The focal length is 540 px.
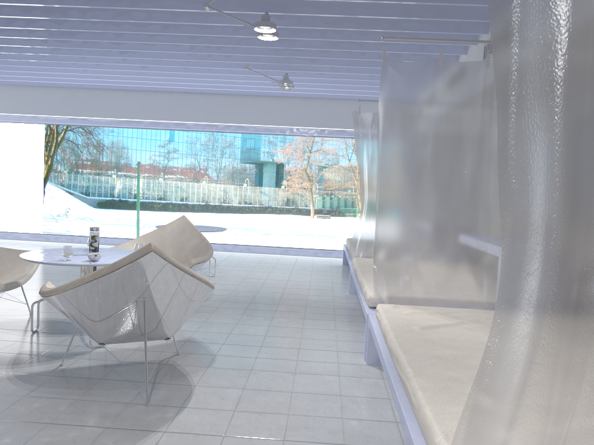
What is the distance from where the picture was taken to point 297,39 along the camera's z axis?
5382 millimetres

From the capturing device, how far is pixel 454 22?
4.62 metres

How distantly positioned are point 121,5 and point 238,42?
4.30 feet

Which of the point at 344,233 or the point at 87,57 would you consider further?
the point at 344,233

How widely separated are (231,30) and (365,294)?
115 inches

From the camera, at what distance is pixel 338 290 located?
223 inches

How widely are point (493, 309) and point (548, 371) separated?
7.56 feet

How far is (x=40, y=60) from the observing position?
21.6 feet

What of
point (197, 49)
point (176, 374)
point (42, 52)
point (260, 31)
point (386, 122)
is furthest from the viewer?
point (42, 52)

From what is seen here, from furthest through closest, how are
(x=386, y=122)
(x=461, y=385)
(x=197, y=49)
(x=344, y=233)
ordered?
(x=344, y=233), (x=197, y=49), (x=386, y=122), (x=461, y=385)

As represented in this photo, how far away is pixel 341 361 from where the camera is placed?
3317mm

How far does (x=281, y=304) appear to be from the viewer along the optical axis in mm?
4848

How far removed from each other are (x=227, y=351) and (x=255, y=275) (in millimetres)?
3004

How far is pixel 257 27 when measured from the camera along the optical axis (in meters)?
4.08

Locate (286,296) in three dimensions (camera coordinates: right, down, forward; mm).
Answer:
(-107, 719, 5247)

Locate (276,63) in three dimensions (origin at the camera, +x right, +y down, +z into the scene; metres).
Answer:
(-0.23, -1.80, 6.10)

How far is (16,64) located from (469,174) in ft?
20.4

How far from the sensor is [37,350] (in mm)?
3225

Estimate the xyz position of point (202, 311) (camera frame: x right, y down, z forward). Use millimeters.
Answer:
(-781, 734, 4443)

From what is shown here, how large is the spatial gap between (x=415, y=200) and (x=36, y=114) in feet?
23.7

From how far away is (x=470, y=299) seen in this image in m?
3.28

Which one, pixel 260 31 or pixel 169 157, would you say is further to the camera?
pixel 169 157

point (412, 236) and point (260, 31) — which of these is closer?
point (412, 236)
